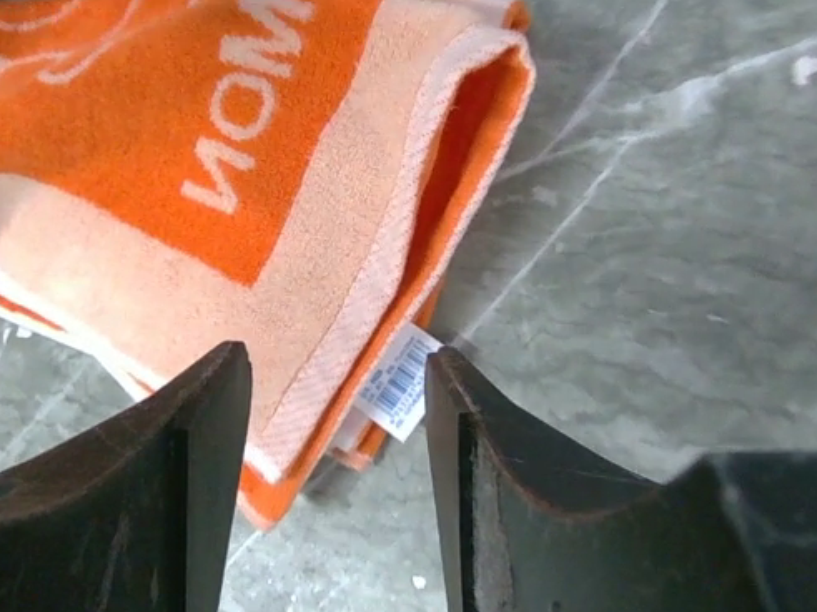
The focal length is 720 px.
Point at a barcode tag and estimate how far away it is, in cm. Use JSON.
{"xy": [393, 391], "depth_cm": 24.3}
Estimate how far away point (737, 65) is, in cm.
22.7
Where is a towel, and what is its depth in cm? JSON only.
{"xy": [172, 157], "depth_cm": 27.3}
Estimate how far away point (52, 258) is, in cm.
29.0
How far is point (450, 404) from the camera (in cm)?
10.9
